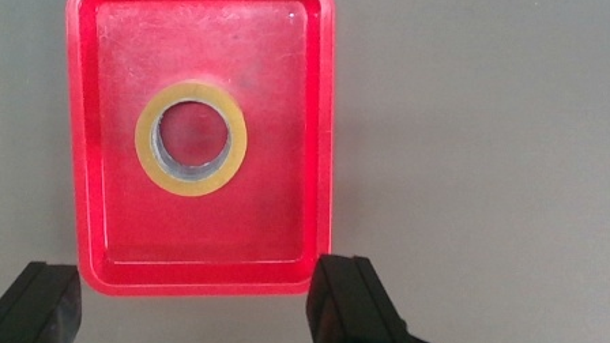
* **width of the tape seen at <179, 178>:** 11 centimetres
* **the red tray seen at <203, 79> depth value:** 55 centimetres
* **the tape seen at <179, 178> depth from viewpoint:** 52 centimetres
* **the red tray seen at <203, 79> ↔ the tape seen at <179, 178> distance:** 11 centimetres
